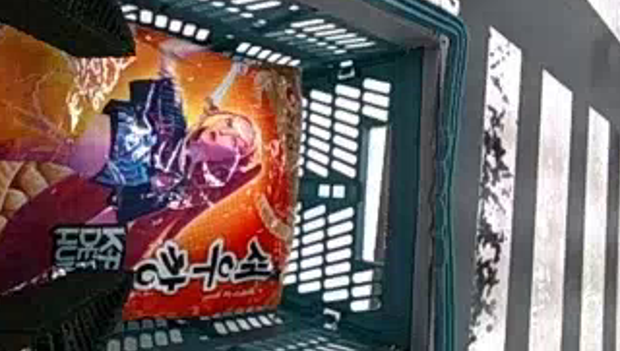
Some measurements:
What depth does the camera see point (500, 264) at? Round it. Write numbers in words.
two hundred thirty-four centimetres
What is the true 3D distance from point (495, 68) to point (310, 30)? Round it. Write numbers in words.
two hundred thirty-four centimetres
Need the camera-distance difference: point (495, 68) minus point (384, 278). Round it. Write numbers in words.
two hundred five centimetres
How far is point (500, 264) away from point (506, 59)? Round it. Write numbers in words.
one hundred fourteen centimetres
